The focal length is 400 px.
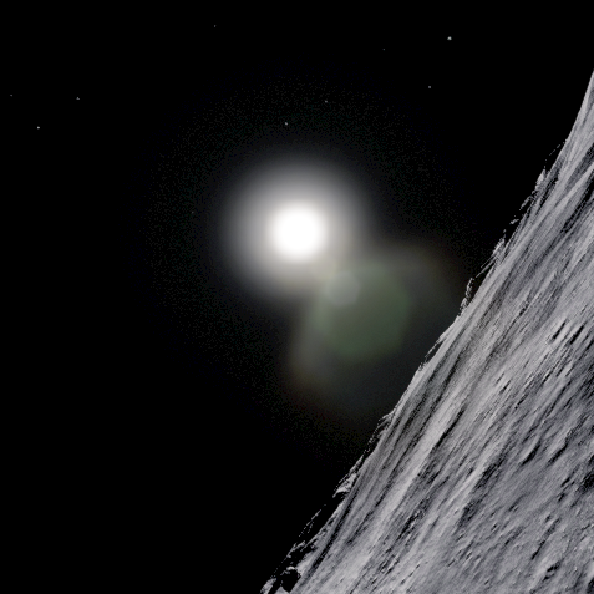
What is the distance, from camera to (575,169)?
62.4m

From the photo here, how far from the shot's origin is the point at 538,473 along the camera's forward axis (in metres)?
12.3

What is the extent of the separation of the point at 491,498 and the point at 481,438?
7.50m

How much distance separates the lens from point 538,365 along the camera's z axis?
19373 millimetres

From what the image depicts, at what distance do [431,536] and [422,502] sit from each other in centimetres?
711

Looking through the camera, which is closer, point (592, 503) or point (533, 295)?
point (592, 503)

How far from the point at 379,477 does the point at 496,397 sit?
43732 mm

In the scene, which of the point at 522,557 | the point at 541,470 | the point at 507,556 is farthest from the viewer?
the point at 541,470

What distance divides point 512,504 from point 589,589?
582 cm

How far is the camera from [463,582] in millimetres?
12744

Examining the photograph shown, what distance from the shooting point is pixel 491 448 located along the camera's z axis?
18.8 meters

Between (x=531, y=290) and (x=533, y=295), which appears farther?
(x=531, y=290)

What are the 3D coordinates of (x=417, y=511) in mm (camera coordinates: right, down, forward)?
(8036, 13836, 26049)

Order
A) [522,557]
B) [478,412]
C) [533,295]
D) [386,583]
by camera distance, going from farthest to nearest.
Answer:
[533,295], [478,412], [386,583], [522,557]

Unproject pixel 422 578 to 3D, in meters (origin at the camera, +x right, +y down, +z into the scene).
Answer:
(5.36, 11.66, 16.83)

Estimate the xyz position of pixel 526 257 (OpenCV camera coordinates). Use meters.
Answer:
(28.85, -5.05, 47.11)

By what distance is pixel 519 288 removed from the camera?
130 feet

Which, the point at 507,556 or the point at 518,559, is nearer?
the point at 518,559

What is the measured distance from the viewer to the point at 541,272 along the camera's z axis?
112 feet

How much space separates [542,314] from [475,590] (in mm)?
18827

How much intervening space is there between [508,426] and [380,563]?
1508 cm

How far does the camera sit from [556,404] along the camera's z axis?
562 inches

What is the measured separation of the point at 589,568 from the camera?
762 cm
